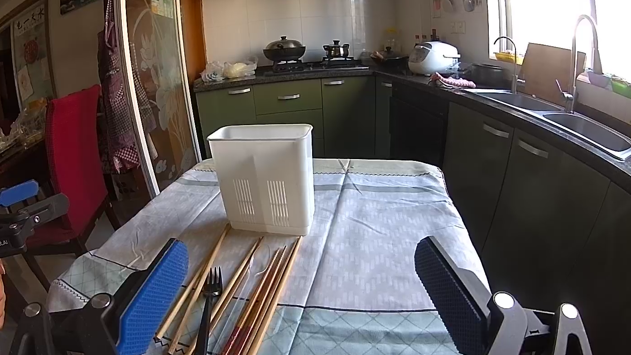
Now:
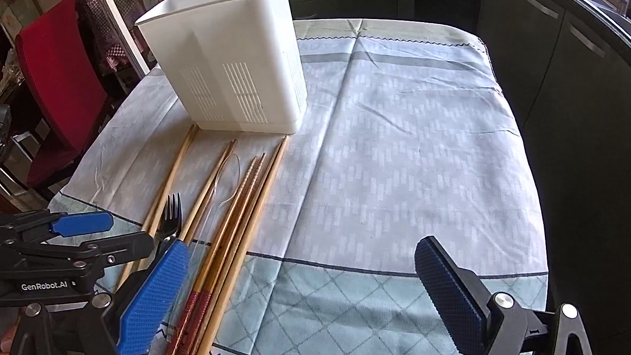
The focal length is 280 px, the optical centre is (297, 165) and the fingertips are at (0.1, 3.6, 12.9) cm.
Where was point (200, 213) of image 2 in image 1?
[238, 281]
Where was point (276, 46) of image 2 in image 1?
[305, 174]
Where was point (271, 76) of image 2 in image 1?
[298, 193]
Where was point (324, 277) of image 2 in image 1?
[334, 315]
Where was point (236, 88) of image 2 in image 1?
[272, 199]
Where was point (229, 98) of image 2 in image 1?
[265, 206]
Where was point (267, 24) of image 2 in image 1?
[302, 159]
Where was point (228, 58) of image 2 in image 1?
[272, 177]
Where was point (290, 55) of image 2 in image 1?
[310, 181]
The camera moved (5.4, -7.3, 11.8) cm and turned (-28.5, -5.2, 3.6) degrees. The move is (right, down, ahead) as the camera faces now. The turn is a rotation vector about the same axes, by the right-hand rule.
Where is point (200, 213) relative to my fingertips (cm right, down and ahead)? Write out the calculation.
Match in image 1: (238, 281)
Lens distortion: too large to triangulate
Estimated depth ~ 25.3 cm
Right of the camera ~ -9.3 cm
Down from the camera ~ 4.5 cm
From the fingertips = (right, down, depth) - fingertips = (-9.3, 4.5, 25.3) - (0.1, 3.6, 12.9) = (-9.4, 0.9, 12.4) cm
Between the fingers? no
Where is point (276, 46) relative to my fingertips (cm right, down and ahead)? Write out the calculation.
Match in image 1: (305, 174)
Lens distortion: small
Corrected for the turn = (305, 174) rotated by (28.5, 5.2, -3.6) degrees = (329, 22)
Disparity in x = 329 - 276 = 53 px
Pixels from centre = 329 - 297 = 32 px
Depth = (focal length * move right - pixels from centre * move ahead) / disparity = (280 * 5.4 - 32 * 11.8) / 53 = (1512 - 377.6) / 53 = 1134.4 / 53 = 21.4 cm
Right of the camera ~ -1.7 cm
Down from the camera ~ -9.7 cm
From the fingertips = (right, down, depth) - fingertips = (-1.7, -9.7, 21.4) - (0.1, 3.6, 12.9) = (-1.8, -13.3, 8.5) cm
Between the fingers? no
